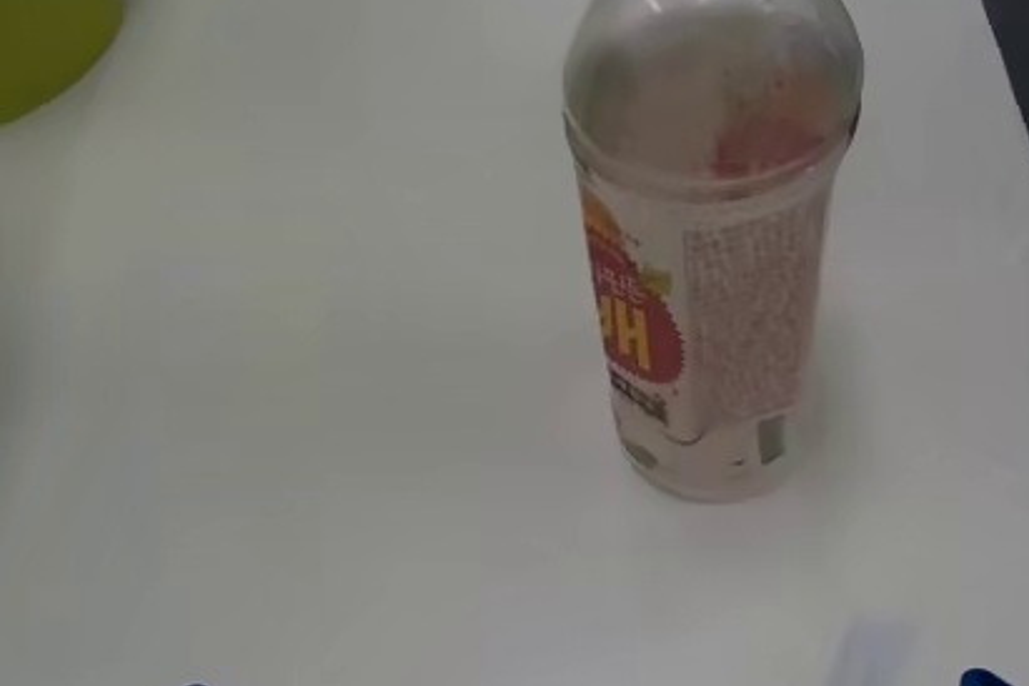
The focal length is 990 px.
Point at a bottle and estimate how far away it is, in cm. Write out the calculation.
Pixel: (709, 148)
Endpoints: (564, 88), (848, 150)
Span in the image = sqrt((848 - 564)**2 + (150 - 88)**2) = 291 px
Physical span ~ 6.4 cm
Depth = focal length * physical span / span in the image = 990 * 6.4 / 291 = 21.8 cm
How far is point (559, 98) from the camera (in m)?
0.439
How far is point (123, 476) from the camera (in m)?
0.361
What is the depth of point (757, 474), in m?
0.317
